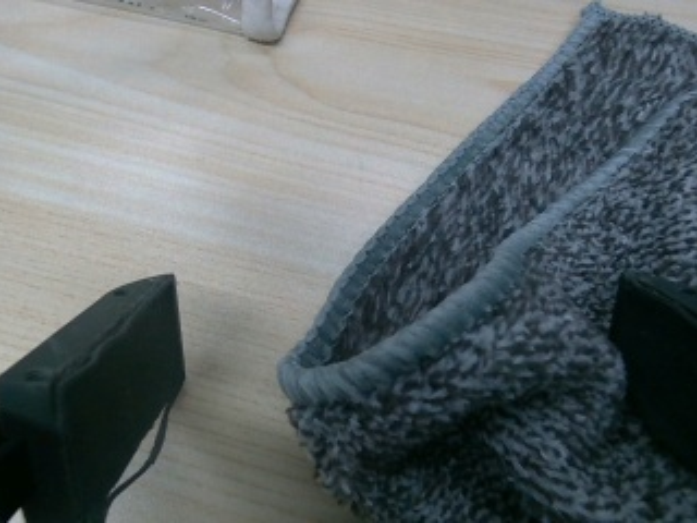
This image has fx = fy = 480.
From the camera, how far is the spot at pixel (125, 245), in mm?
That's 115 mm.
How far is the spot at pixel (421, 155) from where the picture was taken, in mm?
That's 126 mm.
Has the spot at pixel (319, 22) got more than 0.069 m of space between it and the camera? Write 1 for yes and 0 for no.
1
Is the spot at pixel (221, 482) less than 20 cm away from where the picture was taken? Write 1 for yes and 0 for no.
1
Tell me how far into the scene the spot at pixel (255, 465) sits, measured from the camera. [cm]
That's 9.4 cm.
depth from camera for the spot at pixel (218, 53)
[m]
Its depth is about 0.143 m.
